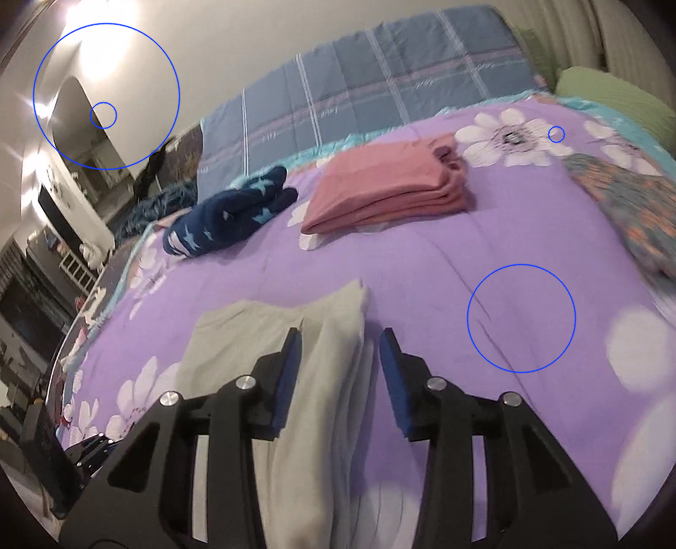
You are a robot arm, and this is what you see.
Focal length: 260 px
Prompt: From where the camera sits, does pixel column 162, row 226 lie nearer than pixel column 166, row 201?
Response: Yes.

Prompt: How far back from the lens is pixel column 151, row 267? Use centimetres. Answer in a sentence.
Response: The image puts pixel column 151, row 267 at a depth of 71.1 cm.

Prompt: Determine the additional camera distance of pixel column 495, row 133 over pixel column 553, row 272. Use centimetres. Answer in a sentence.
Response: The distance from the camera to pixel column 495, row 133 exceeds that to pixel column 553, row 272 by 26.2 cm.

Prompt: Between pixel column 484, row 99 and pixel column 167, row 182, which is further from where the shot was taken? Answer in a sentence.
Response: Between pixel column 484, row 99 and pixel column 167, row 182, the one that lies farther from the camera is pixel column 167, row 182.

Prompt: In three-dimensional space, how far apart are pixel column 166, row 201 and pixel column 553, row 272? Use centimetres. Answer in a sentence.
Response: The distance separating pixel column 166, row 201 and pixel column 553, row 272 is roughly 141.5 cm.

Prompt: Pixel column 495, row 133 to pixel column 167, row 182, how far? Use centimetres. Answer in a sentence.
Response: The 3D distance between pixel column 495, row 133 and pixel column 167, row 182 comes to 155.2 cm.

